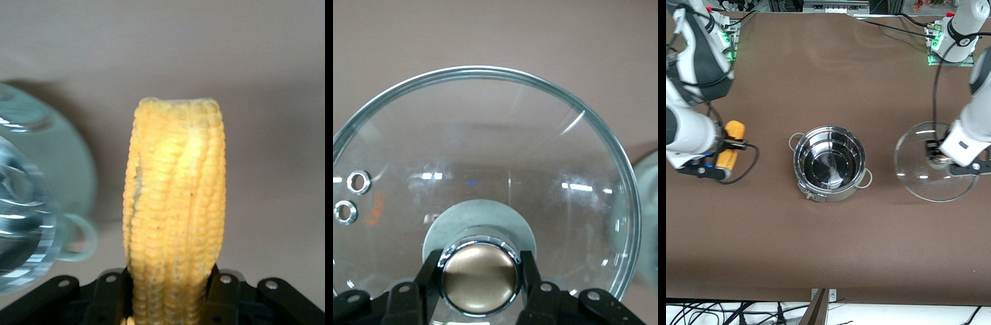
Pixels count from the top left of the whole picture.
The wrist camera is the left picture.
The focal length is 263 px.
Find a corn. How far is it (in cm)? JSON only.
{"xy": [174, 223], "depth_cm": 10.7}
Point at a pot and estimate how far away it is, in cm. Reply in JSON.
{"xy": [10, 223], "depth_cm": 33.7}
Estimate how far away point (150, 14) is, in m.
0.325
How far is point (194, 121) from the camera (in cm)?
10.4
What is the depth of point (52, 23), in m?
0.326
